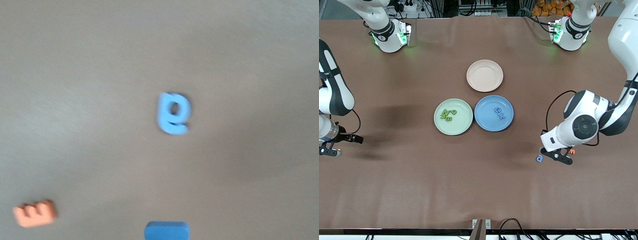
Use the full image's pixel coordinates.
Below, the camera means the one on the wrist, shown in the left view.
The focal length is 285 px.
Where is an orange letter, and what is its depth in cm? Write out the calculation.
Position in the image: (36, 213)
Edges: (15, 218), (55, 210)
Apparent span = sqrt((55 - 15)^2 + (218 - 210)^2) = 41 px
Actual span ≈ 3.8 cm
Distance = focal length * actual span / apparent span = 285 * 3.8 / 41 = 26.4 cm
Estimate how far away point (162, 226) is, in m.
0.139
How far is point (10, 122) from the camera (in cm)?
24.6
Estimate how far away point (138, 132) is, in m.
0.249
